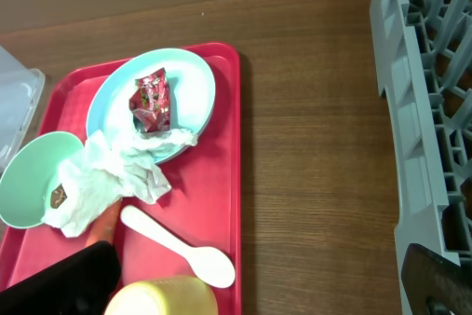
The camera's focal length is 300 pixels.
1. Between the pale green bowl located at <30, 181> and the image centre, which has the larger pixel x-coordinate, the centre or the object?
the centre
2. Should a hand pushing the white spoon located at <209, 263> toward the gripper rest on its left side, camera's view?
yes
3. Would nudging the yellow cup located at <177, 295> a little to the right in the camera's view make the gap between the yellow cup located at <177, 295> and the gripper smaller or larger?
smaller
